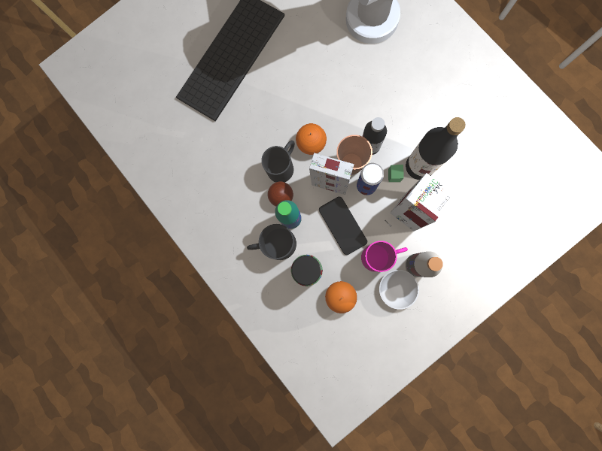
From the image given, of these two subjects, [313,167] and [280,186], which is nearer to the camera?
[313,167]

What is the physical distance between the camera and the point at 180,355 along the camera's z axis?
1920mm

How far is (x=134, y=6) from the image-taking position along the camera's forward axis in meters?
1.162

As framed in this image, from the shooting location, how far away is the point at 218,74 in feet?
3.627

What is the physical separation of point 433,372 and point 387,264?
1.089 m

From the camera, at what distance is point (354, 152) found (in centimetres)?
105.9

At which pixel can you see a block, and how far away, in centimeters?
[396, 173], 101.7 centimeters

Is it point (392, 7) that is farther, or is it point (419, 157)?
point (392, 7)

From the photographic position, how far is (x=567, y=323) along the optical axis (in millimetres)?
1833

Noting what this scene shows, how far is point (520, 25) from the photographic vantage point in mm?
2002

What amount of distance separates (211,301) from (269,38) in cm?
125.4

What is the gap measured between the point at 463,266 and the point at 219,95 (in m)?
0.789

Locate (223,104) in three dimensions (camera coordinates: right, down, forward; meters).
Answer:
(-0.210, -0.331, 1.098)

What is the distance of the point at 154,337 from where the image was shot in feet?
6.356

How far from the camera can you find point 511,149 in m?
1.052

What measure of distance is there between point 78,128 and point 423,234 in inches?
73.62

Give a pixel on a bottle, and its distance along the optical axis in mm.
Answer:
[375,133], 938 mm

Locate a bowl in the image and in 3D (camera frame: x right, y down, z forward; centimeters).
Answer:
[399,289], at (25.0, 16.4, 102.5)

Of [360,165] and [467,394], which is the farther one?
[467,394]

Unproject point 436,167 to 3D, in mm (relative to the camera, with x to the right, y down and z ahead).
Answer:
(316, -134, 937)
